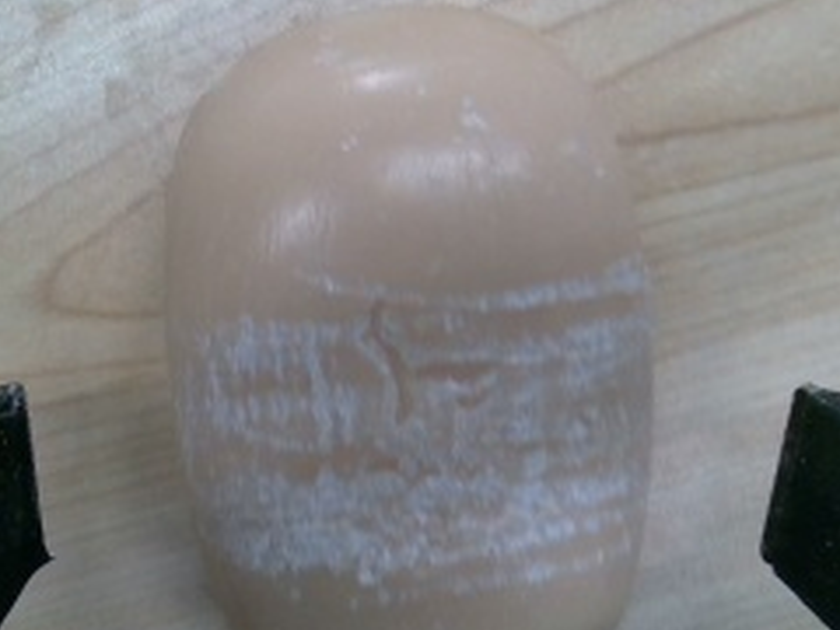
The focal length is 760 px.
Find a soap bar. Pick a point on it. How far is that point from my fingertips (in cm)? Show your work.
Where the fingertips would meet: pixel (390, 416), depth ≈ 11.2 cm
Soap bar: pixel (411, 323), depth ≈ 6.9 cm
Ahead = object depth − fingertip depth = 6.9 − 11.2 = -4.3 cm
Right of the fingertips ≈ -0.2 cm
Down from the fingertips ≈ -0.9 cm
Total distance = √(ahead² + right² + down²) = √((-4.3)² + (-0.2)² + (-0.9)²) = 4.4 cm
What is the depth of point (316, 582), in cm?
8.8
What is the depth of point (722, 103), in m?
0.099
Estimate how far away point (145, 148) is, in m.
0.101
